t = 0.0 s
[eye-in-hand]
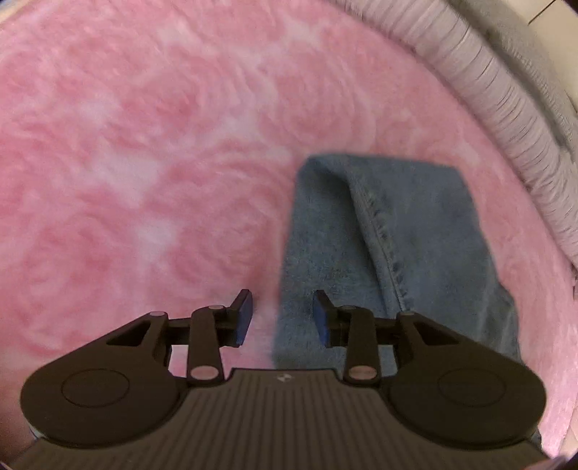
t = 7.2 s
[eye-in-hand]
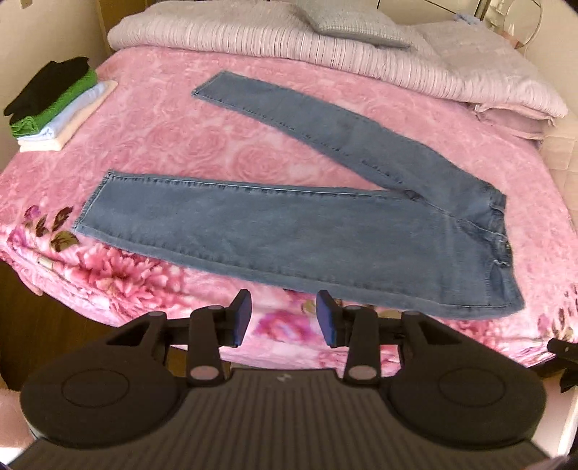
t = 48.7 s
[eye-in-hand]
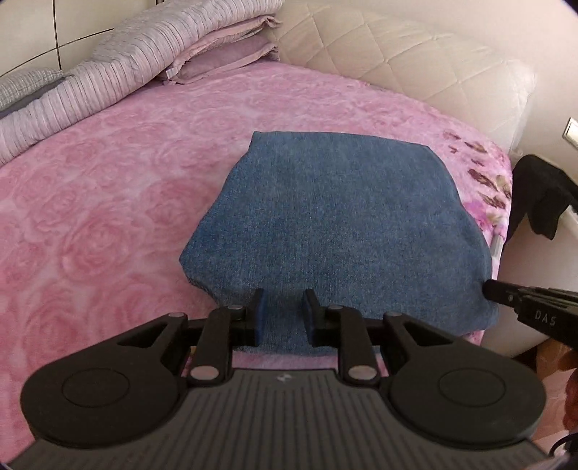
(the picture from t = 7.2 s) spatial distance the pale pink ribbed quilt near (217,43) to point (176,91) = 266 mm.
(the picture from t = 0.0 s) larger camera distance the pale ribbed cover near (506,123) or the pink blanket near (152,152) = The pale ribbed cover.
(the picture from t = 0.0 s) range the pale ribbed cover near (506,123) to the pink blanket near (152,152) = 472 mm.
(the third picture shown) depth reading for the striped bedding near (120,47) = 555 mm.
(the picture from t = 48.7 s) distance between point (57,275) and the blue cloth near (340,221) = 281 mm.
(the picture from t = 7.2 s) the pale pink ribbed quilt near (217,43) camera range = 724 mm.
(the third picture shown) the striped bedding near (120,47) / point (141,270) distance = 787 mm.
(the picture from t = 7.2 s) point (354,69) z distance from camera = 764 mm.
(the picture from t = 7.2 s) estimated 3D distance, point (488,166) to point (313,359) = 771 mm.
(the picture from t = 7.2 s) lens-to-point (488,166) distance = 665 mm.
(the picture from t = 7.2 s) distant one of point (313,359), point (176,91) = Point (176,91).
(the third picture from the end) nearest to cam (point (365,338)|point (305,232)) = Point (365,338).
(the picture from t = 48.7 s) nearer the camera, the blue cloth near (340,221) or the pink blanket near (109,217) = The blue cloth.
